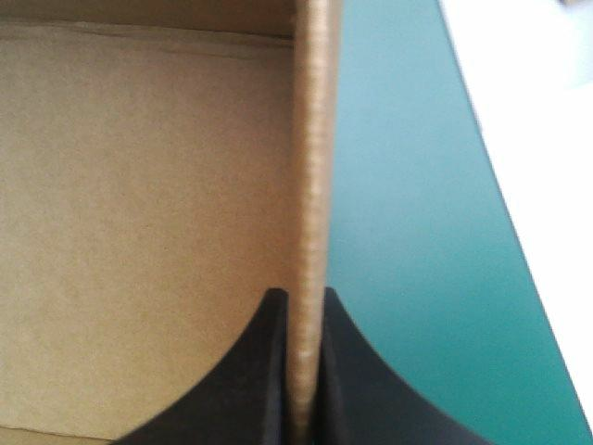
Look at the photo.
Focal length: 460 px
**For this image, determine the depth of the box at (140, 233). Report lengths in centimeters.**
Close to 18.8 centimeters.

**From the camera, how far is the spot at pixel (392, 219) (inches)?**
Estimated at 10.4 inches.

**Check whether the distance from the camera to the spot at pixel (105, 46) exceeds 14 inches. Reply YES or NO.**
NO

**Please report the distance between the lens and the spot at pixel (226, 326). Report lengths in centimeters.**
I'd estimate 19.1 centimeters.

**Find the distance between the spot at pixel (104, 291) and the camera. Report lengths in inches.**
That's 7.7 inches.

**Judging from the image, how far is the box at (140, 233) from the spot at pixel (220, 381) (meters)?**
Straight line: 0.124 meters.

